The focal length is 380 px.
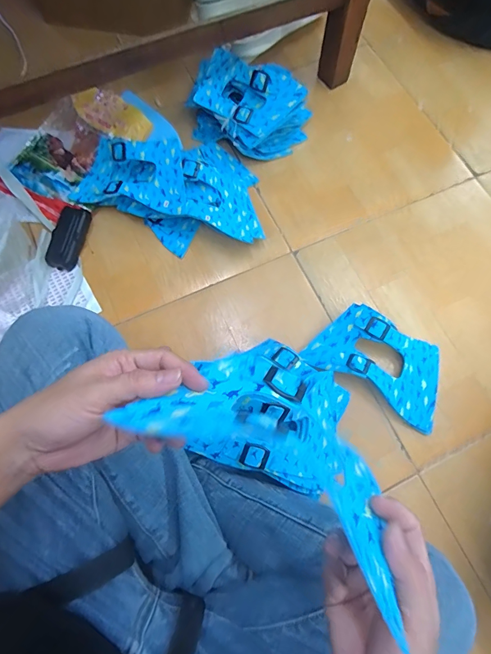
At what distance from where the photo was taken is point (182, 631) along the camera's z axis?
354mm

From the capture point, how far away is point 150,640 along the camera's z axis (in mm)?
345

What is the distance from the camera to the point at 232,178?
700 mm

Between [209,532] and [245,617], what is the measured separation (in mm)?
84

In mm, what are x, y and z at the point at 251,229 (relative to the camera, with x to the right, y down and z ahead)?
(10, -167, 651)

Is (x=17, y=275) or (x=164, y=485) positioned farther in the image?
(x=17, y=275)

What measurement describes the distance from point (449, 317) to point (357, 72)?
0.567 meters

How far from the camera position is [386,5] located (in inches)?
34.97

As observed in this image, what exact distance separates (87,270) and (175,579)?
47.7 cm

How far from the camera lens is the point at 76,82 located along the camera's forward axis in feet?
1.824

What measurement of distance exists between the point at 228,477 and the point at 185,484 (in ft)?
0.257

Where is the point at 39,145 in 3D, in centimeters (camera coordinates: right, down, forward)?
(-38.6, -34.1, 71.3)

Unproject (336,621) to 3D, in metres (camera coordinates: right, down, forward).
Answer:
(0.064, 0.205, 0.264)

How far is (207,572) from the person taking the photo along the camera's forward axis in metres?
0.421

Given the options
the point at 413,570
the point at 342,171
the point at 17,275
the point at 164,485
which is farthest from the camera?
the point at 342,171

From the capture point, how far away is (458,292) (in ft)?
2.176

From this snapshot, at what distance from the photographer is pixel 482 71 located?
0.840 metres

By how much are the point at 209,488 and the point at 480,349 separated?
488 millimetres

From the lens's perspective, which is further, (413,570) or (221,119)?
(221,119)

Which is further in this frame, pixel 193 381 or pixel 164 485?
pixel 164 485

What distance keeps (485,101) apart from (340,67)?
329mm

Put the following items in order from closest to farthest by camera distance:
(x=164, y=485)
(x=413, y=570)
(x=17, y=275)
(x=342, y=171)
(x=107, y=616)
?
(x=413, y=570) < (x=107, y=616) < (x=164, y=485) < (x=17, y=275) < (x=342, y=171)

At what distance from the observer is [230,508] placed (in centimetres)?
45.5
